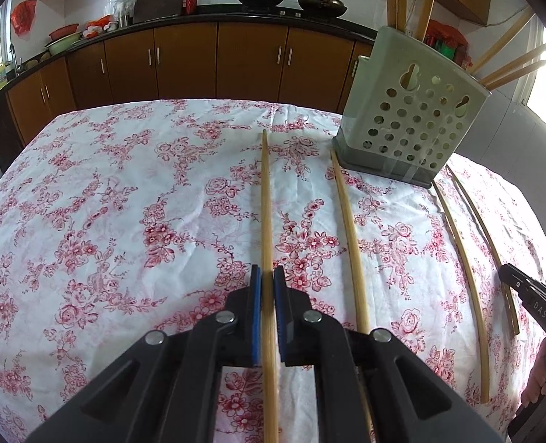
**Question:** how far the cupboards at <193, 60> from the flowered cloth at <101, 218>
Answer in inches.
**Answer:** ~50.4 inches

**Question:** Report the point-to-point distance between pixel <356, 158> and pixel <235, 285>. Answer in inches.
**Answer:** They're about 6.5 inches apart.

**Question:** I want to know how far the flowered cloth at <101, 218> is from the camera. Answer in inches.
**Answer:** 5.3 inches from the camera.

